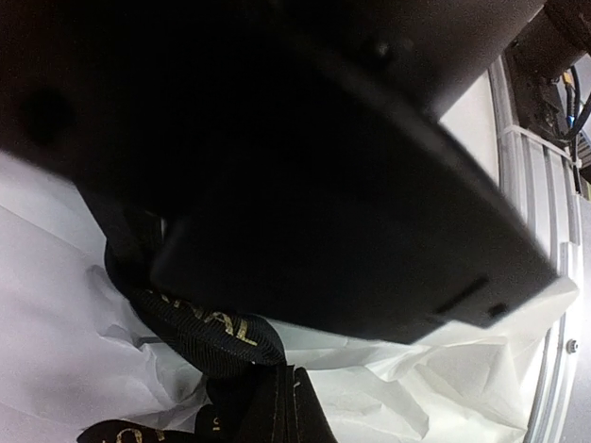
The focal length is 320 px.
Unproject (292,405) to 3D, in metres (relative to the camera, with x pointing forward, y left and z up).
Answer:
(0.072, 0.001, -0.046)

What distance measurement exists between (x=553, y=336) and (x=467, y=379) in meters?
0.09

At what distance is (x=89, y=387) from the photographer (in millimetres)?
126

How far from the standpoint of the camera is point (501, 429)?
0.15m

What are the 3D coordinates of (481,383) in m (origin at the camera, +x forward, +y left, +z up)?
(0.157, -0.114, -0.099)

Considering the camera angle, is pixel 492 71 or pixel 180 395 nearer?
pixel 180 395

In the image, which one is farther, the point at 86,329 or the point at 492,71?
the point at 492,71

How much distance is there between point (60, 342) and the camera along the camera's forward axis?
0.13 metres

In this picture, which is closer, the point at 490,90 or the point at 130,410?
the point at 130,410

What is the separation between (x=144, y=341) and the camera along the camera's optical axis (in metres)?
0.14

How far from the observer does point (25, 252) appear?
0.14m

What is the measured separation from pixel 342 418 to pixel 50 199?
0.642 feet

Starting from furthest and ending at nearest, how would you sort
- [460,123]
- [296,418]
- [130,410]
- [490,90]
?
[490,90] → [460,123] → [130,410] → [296,418]

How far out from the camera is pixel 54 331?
0.13m

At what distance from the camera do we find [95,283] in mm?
142

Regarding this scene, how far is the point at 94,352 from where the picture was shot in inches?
5.17

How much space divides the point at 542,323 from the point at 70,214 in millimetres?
318

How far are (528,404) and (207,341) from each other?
0.23 m

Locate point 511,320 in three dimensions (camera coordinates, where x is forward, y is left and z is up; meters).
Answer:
(0.179, -0.148, -0.069)

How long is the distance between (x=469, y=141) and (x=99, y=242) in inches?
10.33

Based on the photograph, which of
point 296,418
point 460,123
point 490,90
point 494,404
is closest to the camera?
point 296,418

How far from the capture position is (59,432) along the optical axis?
11.2 cm

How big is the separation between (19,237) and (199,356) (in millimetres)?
140
